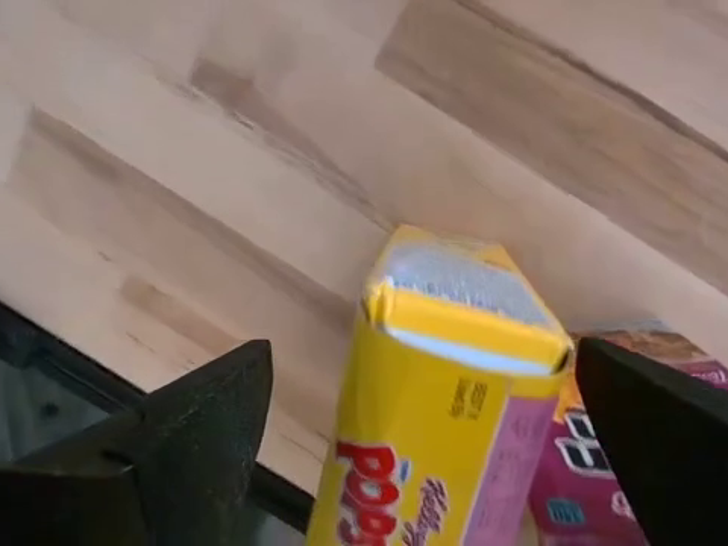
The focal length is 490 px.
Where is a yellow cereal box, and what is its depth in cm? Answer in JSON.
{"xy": [460, 349], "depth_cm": 8.4}
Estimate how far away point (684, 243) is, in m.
0.195
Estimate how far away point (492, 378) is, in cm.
8.3
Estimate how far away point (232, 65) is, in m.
0.201
